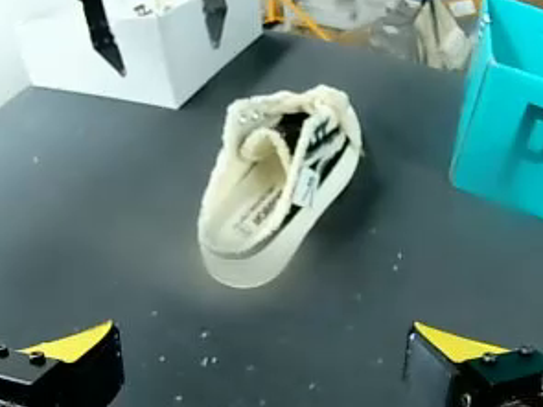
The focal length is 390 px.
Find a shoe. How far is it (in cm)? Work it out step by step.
Position in the image: (258, 199)
Edges: (213, 167), (332, 201)
Apparent span = √((332 − 213)² + (201 − 167)²) = 124 px
Actual span ≈ 11.2 cm
Depth = focal length × actual span ÷ apparent span = 390 × 11.2 ÷ 124 = 35.2 cm
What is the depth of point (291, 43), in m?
0.673
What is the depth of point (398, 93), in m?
0.537
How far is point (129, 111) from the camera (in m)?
0.543
